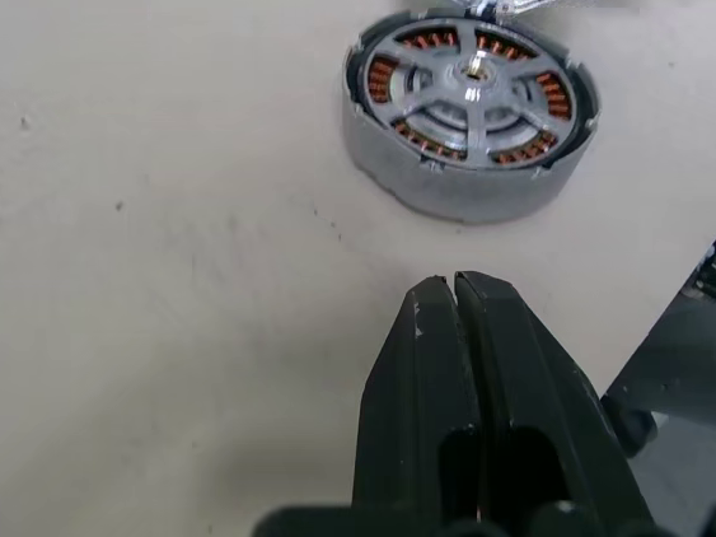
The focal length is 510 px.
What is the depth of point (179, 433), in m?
0.119
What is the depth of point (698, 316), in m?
0.362
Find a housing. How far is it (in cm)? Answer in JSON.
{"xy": [467, 180], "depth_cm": 15.1}
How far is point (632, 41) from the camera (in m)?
0.234
